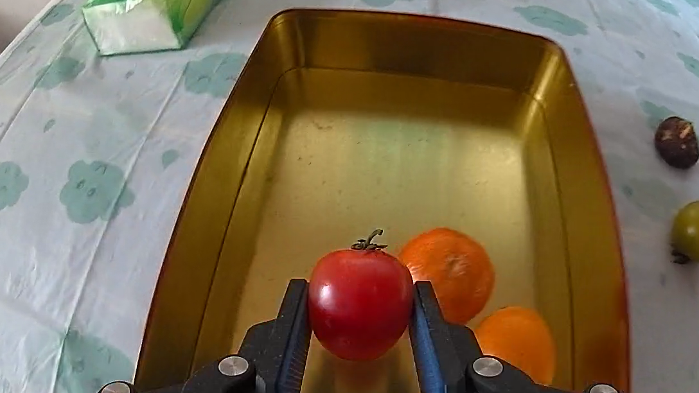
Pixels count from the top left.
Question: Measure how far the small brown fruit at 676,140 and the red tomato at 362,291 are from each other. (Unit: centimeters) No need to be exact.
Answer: Around 25 cm, point to point.

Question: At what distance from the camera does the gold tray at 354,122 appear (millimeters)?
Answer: Somewhere near 231 mm.

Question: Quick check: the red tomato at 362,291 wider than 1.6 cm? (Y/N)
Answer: Y.

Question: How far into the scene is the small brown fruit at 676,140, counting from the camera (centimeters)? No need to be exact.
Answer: The small brown fruit at 676,140 sits about 21 cm away.

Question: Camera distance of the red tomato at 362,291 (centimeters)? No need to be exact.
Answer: Approximately 11 cm.

